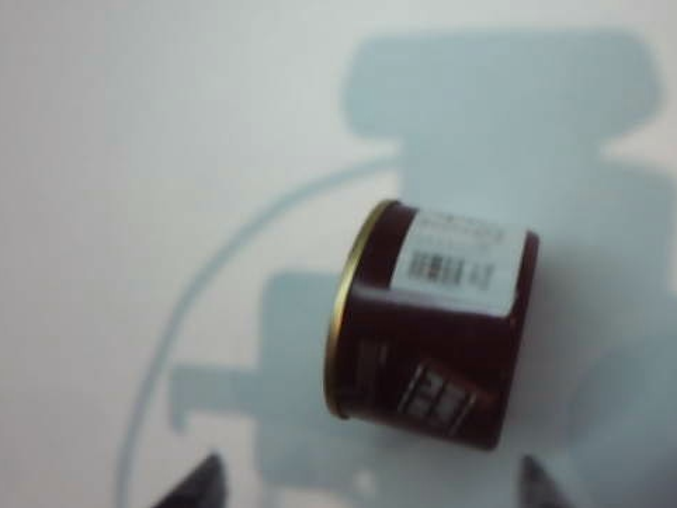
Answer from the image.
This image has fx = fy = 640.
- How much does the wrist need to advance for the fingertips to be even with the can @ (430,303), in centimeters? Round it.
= 4
